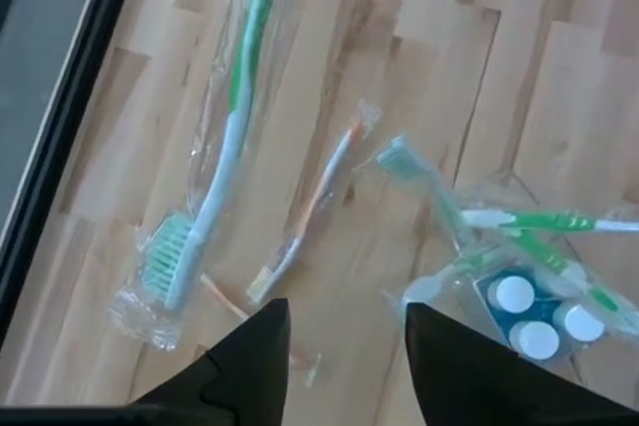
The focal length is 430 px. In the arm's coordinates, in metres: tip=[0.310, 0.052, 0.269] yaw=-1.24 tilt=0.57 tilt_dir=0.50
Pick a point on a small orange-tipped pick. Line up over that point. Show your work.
Small orange-tipped pick: pixel (308, 214)
Going straight down, the gripper lands at: (356, 333)
Error right in the image ≈ -0.038 m
Error up in the image ≈ 0.101 m
Image right, in the arm's axes = (cos(yaw), sin(yaw)) = (cos(-1.24), sin(-1.24)) = (0.325, -0.946)
Image up, in the arm's axes = (-sin(yaw), cos(yaw)) = (0.946, 0.325)
Move = error right × image right + error up × image up = -0.038 × (0.325, -0.946) + 0.101 × (0.946, 0.325) = (0.083, 0.069) m
Target = tip + move = (0.310, 0.052) + (0.083, 0.069) = (0.393, 0.121) m
Length of the move = √(0.083² + 0.069²) = 0.108 m
Lined up to begin with (within 0.02 m)? 0.108 ≥ 0.02, so no
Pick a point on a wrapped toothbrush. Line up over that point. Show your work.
Wrapped toothbrush: pixel (200, 187)
Going straight down, the gripper lands at: (356, 333)
Error right in the image ≈ -0.138 m
Error up in the image ≈ 0.133 m
Image right, in the arm's axes = (cos(yaw), sin(yaw)) = (cos(-1.24), sin(-1.24)) = (0.325, -0.946)
Image up, in the arm's axes = (-sin(yaw), cos(yaw)) = (0.946, 0.325)
Move = error right × image right + error up × image up = -0.138 × (0.325, -0.946) + 0.133 × (0.946, 0.325) = (0.081, 0.174) m
Target = tip + move = (0.310, 0.052) + (0.081, 0.174) = (0.391, 0.226) m
Length of the move = √(0.081² + 0.174²) = 0.192 m
Lined up to begin with (within 0.02 m)? 0.192 ≥ 0.02, so no
